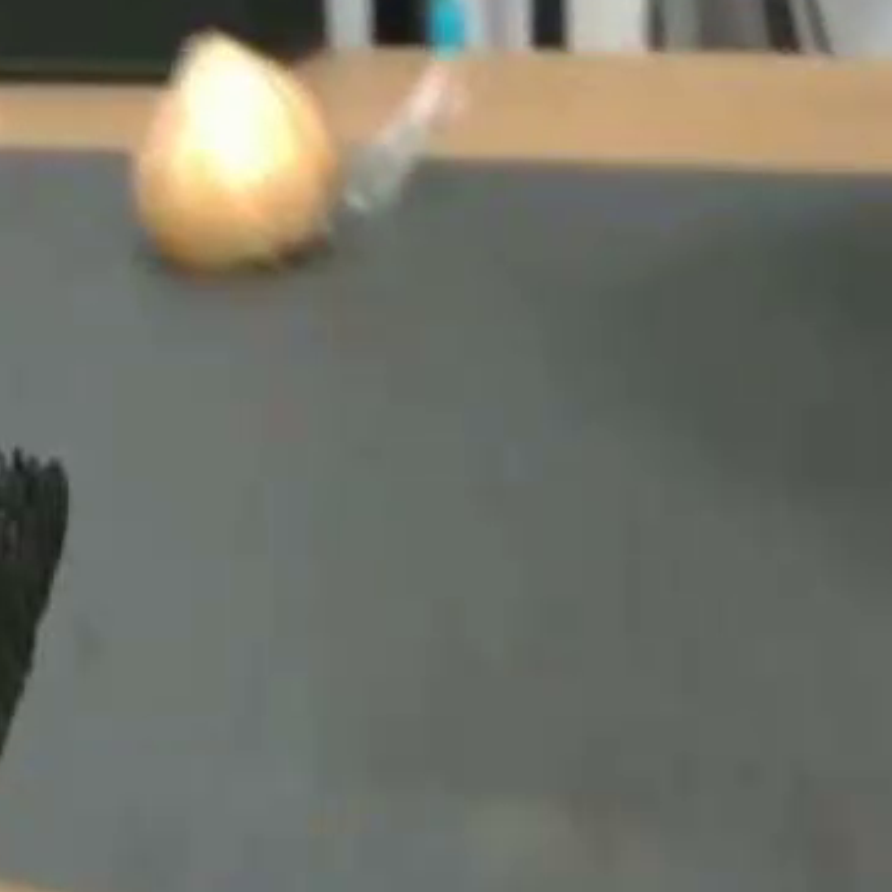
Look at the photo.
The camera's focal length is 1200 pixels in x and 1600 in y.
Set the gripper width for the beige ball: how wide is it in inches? approximately 2.8 inches
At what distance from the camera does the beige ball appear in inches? approximately 17.0 inches
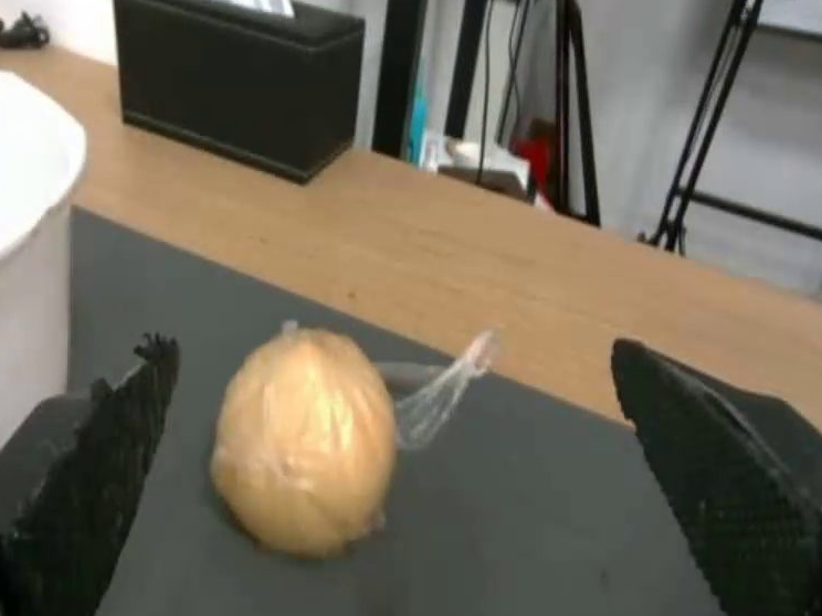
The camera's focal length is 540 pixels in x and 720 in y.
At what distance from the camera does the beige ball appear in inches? approximately 8.0 inches
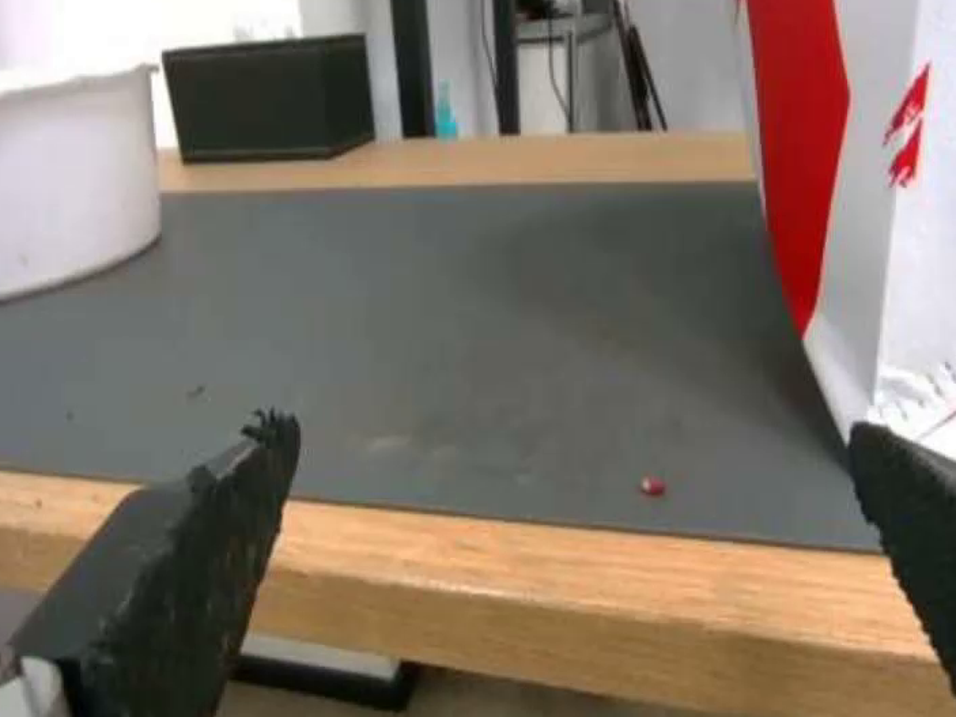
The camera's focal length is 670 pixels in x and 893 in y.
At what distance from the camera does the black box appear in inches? approximately 29.5 inches
